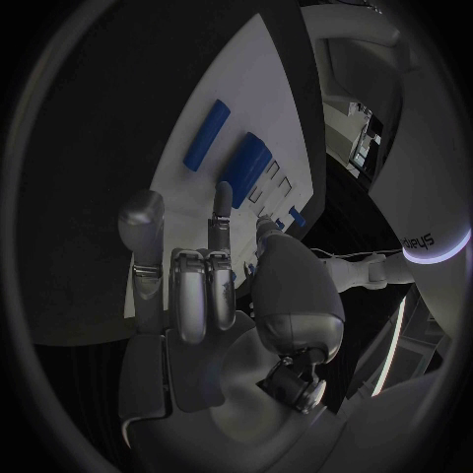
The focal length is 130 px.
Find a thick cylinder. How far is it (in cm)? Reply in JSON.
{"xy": [246, 168], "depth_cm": 11.6}
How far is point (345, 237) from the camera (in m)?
1.038
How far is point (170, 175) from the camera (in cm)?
10.9
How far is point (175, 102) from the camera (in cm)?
7.6
